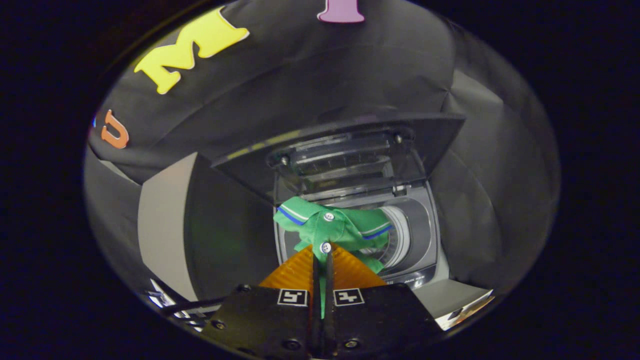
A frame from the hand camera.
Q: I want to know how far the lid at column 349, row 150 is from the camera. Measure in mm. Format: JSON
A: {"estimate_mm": 205}
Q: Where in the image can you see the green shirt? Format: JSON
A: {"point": [333, 230]}
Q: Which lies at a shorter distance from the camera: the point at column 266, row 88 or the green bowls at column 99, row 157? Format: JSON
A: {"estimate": null}
